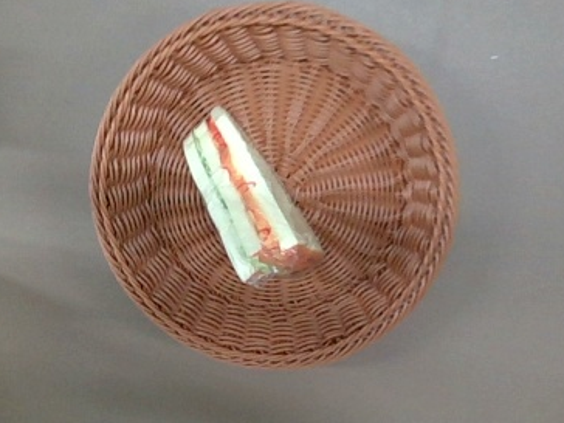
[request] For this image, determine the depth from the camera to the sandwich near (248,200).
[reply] Roughly 439mm from the viewpoint.
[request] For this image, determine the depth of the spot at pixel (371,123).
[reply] Roughly 508mm from the viewpoint.
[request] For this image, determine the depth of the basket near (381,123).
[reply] Roughly 510mm from the viewpoint.
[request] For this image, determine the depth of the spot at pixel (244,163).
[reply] Roughly 456mm from the viewpoint.
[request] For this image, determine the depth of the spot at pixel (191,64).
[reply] Roughly 485mm from the viewpoint.
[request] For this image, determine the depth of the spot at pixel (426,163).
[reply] Roughly 482mm from the viewpoint.
